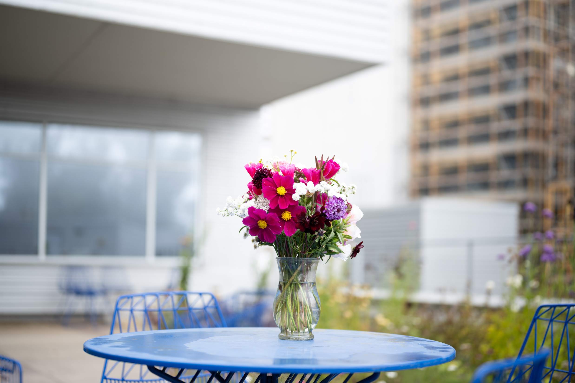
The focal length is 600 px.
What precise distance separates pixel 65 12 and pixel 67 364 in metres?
2.90

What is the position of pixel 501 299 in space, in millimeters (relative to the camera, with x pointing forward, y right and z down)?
(6051, 2166, 1090)

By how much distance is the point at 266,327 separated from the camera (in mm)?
2529

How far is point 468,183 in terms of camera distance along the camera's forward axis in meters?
36.4

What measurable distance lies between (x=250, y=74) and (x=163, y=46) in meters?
1.27

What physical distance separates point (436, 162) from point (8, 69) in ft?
112

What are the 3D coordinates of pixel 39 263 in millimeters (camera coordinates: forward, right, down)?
(7371, -3056, 889)

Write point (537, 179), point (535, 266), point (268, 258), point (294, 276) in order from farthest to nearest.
point (537, 179)
point (268, 258)
point (535, 266)
point (294, 276)

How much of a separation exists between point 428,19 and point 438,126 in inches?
303

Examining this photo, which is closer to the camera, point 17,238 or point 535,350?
point 535,350

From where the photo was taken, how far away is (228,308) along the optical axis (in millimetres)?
5809

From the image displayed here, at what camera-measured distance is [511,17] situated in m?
36.3

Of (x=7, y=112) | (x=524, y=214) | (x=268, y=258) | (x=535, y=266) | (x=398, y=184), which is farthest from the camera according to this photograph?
(x=398, y=184)

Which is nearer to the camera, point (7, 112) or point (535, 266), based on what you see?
point (535, 266)

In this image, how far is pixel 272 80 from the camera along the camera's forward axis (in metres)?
7.05

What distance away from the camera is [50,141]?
24.7 feet

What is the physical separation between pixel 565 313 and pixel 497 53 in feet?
115

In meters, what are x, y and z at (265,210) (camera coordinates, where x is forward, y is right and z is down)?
(1.98, -0.07, 0.06)

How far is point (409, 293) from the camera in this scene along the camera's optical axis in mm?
6090

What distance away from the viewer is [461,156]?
37406 millimetres

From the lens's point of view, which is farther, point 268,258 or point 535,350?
point 268,258

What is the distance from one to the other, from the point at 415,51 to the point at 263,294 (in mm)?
38194

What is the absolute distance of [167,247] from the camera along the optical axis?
26.5 feet
